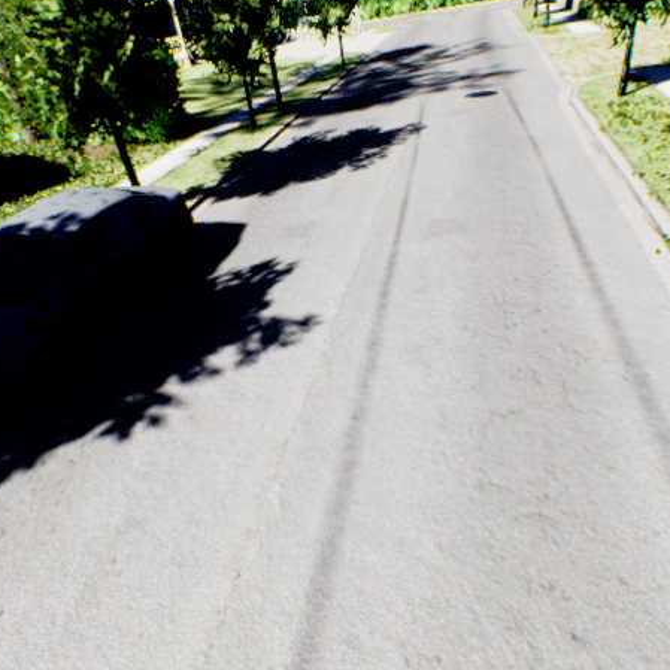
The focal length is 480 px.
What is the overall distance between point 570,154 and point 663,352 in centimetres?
657

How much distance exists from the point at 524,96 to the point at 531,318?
11.8 m

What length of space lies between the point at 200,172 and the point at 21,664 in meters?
11.4

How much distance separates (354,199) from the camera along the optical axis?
9.78m

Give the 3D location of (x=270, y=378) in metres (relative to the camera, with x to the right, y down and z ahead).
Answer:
(-0.77, 0.49, 5.70)

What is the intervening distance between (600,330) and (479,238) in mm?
2678

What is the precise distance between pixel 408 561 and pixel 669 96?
14014 millimetres

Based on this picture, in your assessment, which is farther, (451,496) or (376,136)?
(376,136)

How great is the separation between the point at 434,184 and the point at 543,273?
397 cm

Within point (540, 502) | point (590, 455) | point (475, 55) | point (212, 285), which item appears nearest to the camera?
point (540, 502)

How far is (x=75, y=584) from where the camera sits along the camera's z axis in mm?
4020

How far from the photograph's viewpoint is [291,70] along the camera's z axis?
27647mm

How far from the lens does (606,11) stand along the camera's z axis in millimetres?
11776

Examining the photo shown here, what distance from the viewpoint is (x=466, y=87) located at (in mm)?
16848

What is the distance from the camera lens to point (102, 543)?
14.0 ft

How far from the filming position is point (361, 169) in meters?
11.2

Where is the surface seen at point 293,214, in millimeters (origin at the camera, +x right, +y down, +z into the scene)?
(-875, -2513, 9598)

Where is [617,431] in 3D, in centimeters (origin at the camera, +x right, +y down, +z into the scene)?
(253, 85, 455)

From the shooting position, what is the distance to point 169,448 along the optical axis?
5032mm

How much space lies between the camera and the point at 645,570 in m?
3.63

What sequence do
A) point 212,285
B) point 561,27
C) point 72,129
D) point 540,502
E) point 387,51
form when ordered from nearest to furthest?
point 540,502
point 212,285
point 72,129
point 561,27
point 387,51

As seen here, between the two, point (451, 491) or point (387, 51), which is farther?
point (387, 51)

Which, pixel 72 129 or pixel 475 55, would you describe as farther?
pixel 475 55
